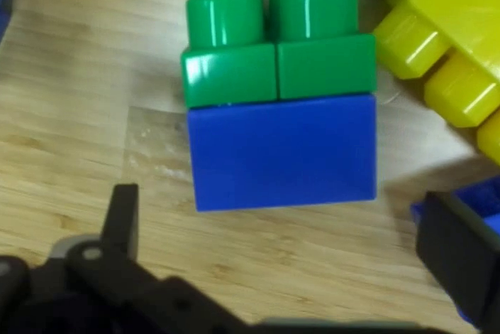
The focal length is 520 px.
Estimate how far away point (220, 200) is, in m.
0.194
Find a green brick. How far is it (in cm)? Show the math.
Position in the image: (228, 60)
Endpoints: (188, 48), (266, 41)
Size in the image = √((266 − 188)² + (48 − 41)²) = 78 px
Actual size ≈ 2.8 cm
Depth = focal length × actual size / size in the image = 520 × 2.8 / 78 = 18.7 cm
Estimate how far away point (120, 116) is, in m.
0.246
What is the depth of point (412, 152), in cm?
24.2
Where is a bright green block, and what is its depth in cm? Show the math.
Position in the image: (326, 67)
Endpoints: (278, 70), (376, 62)
Size in the image = √((376 − 278)² + (70 − 62)²) = 98 px
Actual size ≈ 3.3 cm
Depth = focal length × actual size / size in the image = 520 × 3.3 / 98 = 17.5 cm
